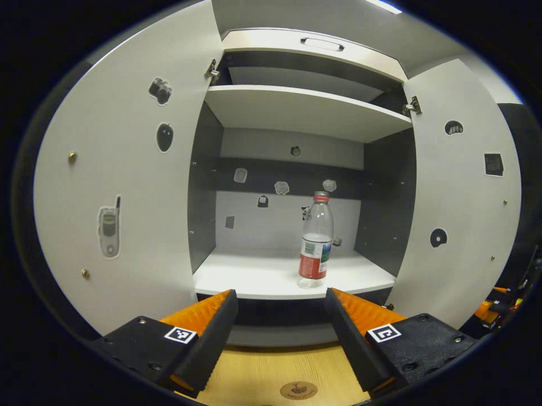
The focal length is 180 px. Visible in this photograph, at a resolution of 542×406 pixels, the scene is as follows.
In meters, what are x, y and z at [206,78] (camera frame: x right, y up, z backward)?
(-0.129, 0.271, -0.249)

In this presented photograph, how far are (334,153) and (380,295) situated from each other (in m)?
0.524

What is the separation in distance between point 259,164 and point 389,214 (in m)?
0.421

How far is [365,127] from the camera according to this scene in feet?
1.331

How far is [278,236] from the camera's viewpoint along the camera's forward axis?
0.578m

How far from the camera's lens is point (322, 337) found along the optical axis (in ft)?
1.097

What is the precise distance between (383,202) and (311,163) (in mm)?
266

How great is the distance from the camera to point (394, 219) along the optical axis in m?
0.382

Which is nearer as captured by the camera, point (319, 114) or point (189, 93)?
point (189, 93)

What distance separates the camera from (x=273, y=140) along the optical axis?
1.835 ft

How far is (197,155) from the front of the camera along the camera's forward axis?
0.353 metres

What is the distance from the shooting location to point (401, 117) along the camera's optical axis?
0.946 ft

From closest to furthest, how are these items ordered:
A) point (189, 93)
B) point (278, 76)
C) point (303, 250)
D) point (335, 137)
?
1. point (189, 93)
2. point (303, 250)
3. point (278, 76)
4. point (335, 137)

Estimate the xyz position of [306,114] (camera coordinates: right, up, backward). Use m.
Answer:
(0.087, 0.255, -0.401)

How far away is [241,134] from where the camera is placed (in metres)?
0.555

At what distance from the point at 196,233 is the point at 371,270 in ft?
1.519

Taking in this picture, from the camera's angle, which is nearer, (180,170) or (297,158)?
(180,170)

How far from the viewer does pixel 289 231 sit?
1.894 ft

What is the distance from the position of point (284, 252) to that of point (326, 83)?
62.3 centimetres

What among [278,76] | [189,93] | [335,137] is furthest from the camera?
[335,137]

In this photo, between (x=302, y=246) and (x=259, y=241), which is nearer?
(x=302, y=246)

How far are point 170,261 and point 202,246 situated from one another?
0.699 feet

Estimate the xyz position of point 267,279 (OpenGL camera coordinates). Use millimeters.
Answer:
(-9, -196, -372)
